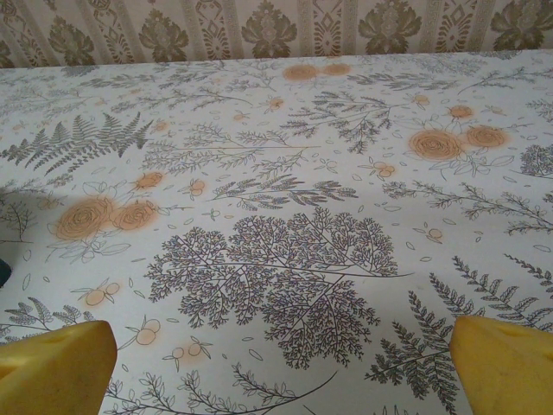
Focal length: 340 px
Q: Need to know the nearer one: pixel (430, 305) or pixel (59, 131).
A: pixel (430, 305)
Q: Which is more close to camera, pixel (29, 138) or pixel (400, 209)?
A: pixel (400, 209)
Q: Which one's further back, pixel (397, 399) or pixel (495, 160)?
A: pixel (495, 160)
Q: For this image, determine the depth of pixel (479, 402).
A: approx. 8.3 cm
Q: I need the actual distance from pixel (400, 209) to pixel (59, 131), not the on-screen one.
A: approx. 34.7 cm
